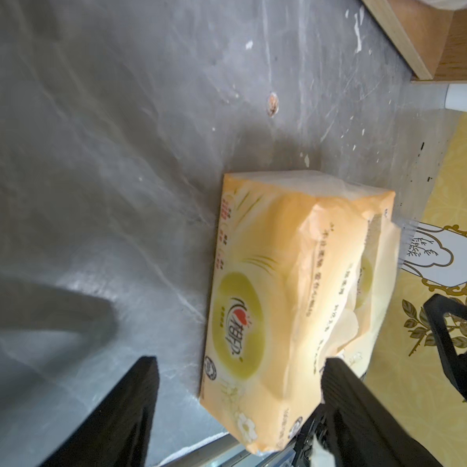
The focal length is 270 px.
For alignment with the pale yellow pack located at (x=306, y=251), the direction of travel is right.
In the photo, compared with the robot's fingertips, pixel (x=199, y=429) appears lower.
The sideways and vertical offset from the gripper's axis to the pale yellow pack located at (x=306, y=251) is 2.4 cm to the right and 3.9 cm up.
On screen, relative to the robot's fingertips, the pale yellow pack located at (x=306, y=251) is higher.
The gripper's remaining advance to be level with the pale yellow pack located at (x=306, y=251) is 1.4 cm.
